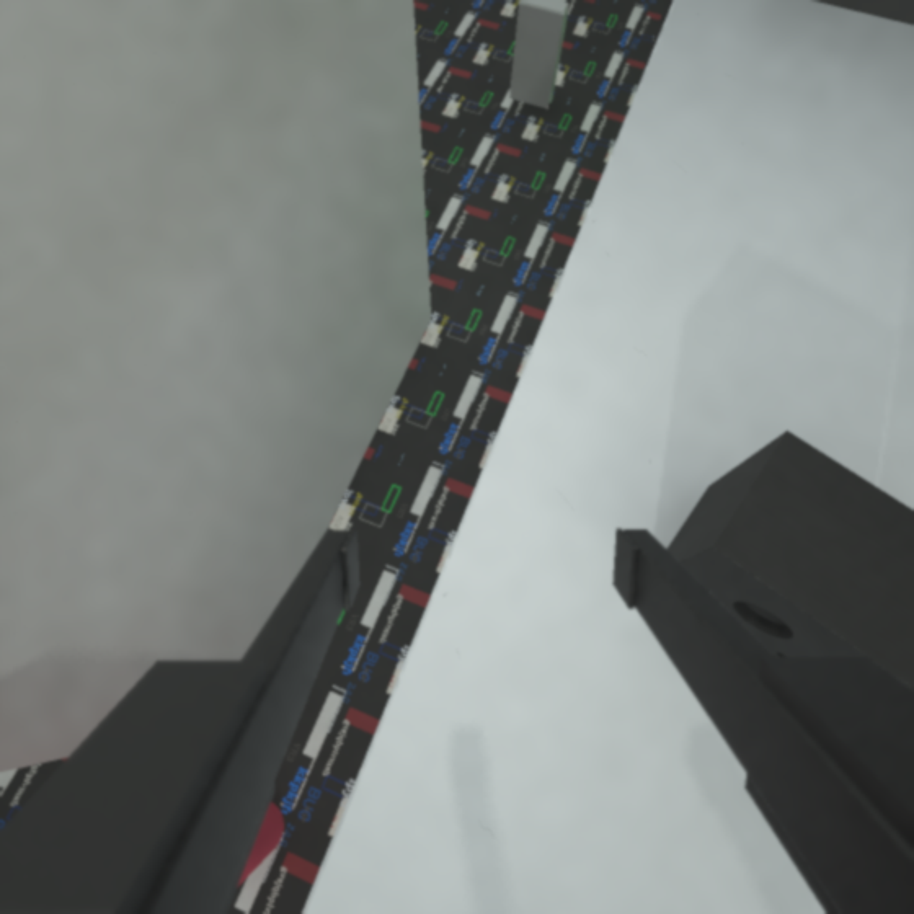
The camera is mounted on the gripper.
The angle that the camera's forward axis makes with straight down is 21 degrees.
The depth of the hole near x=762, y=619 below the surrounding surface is 0.7 cm.
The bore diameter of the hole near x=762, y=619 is 3.0 cm.
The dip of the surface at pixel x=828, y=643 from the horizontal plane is 90 degrees.
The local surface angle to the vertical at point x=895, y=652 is 90 degrees.
